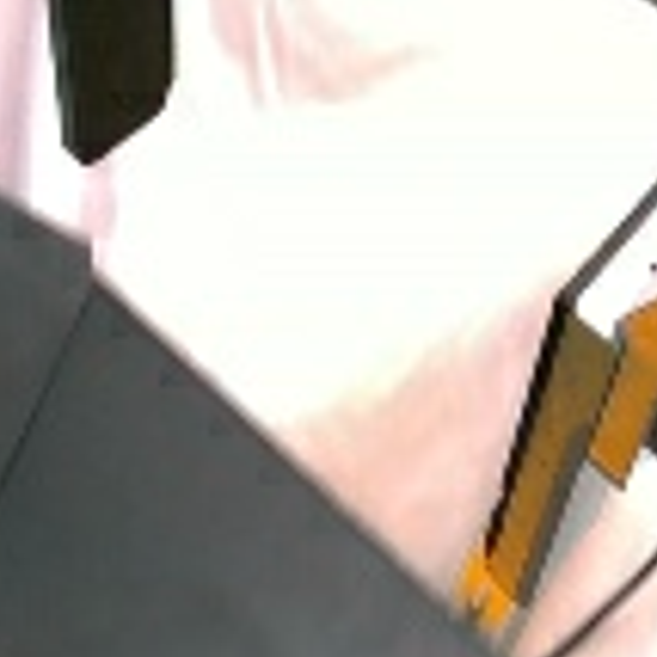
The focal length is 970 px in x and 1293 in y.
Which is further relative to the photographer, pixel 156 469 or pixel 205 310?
pixel 205 310

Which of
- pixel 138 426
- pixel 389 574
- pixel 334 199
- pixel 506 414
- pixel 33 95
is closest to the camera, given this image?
pixel 389 574

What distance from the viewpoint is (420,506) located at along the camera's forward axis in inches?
25.42

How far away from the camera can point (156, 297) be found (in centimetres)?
77.8

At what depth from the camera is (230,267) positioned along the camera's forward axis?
76.1 cm

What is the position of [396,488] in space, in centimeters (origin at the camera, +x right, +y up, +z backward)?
(4.5, -8.1, -65.1)

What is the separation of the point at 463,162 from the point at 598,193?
93 millimetres

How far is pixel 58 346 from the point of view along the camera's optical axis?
0.620 meters

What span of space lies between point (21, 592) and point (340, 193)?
335mm

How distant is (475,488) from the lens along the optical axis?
63.6cm

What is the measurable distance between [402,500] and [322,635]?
15.3cm

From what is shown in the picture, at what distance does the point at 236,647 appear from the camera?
502mm

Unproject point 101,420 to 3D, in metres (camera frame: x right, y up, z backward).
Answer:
(-0.142, -0.043, -0.590)

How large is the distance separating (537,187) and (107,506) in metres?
0.324

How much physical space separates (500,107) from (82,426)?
329 millimetres

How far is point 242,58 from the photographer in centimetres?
79.1

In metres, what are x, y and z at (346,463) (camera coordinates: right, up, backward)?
(0.012, -0.070, -0.662)

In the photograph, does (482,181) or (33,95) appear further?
(33,95)

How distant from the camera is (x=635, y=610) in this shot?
58.2 centimetres

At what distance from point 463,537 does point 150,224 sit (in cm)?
33.3

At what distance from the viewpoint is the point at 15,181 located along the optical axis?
844mm

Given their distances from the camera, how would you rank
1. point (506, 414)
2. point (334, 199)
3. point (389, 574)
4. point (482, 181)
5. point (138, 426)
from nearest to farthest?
point (389, 574)
point (138, 426)
point (506, 414)
point (482, 181)
point (334, 199)

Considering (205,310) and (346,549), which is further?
(205,310)
